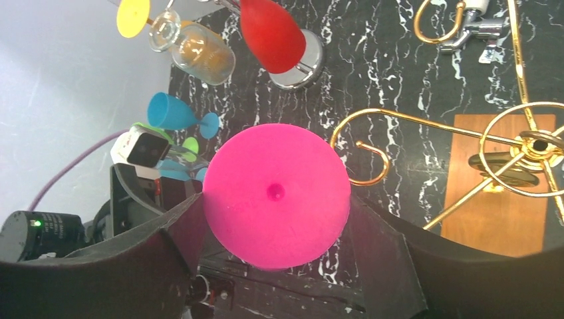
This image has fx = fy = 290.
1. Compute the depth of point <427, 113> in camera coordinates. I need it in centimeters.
50.0 cm
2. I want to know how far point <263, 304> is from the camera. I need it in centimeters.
63.7 cm
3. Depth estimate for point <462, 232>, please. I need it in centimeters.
43.2 cm
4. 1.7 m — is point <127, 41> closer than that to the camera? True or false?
true
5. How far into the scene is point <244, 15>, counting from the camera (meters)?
0.393 m
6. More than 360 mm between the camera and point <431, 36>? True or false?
true
